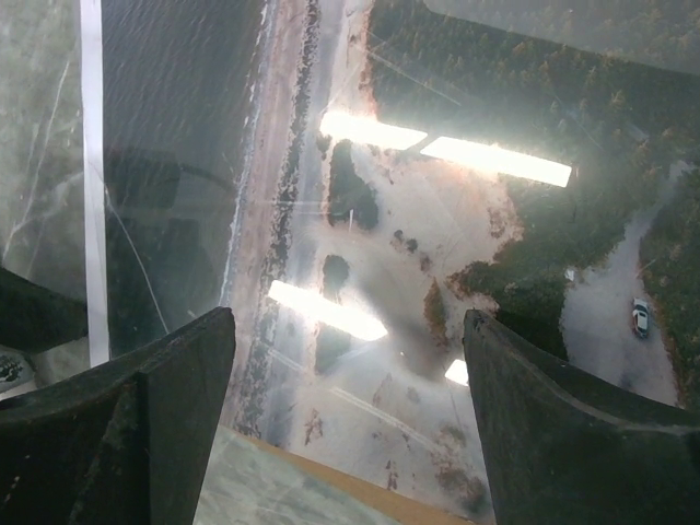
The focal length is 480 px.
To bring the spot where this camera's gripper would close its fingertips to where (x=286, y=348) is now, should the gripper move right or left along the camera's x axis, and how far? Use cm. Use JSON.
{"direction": "left", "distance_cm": 2.5}

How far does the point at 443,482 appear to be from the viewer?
16.3 centimetres

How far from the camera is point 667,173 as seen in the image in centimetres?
11.9

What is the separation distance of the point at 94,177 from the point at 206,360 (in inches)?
7.25

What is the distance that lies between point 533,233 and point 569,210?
0.012 metres

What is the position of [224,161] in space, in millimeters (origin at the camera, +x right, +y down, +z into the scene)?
(-53, -43, 203)

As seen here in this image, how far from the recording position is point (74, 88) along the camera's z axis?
26.3 centimetres

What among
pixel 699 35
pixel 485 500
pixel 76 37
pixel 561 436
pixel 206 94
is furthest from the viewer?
pixel 76 37

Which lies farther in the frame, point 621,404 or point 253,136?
point 253,136

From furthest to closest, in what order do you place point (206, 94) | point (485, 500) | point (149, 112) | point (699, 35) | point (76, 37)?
point (76, 37) > point (149, 112) > point (206, 94) > point (485, 500) > point (699, 35)

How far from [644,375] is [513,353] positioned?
0.052m

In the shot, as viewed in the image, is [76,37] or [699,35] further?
[76,37]

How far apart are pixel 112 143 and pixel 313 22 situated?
0.135m

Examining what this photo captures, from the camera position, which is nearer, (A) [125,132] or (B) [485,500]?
(B) [485,500]

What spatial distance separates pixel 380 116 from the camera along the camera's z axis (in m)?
0.161

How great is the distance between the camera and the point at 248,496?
0.224m

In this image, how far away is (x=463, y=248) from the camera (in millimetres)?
150

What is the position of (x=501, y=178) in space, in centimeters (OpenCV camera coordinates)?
(4.6, -2.5, 14.2)

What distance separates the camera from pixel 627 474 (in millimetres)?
55

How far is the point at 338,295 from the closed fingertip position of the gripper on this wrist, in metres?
0.029

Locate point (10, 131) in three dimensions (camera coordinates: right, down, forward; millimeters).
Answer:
(-218, -84, 308)

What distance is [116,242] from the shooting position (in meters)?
0.254

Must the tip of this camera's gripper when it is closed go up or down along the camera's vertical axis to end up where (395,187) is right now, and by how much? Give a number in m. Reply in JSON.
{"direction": "up", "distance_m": 0.043}

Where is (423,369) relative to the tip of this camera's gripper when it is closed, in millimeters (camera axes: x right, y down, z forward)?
(26, 19, 13)

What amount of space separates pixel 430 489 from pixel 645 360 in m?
0.085

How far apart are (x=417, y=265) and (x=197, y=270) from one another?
0.360 feet

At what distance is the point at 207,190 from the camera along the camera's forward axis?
0.689ft
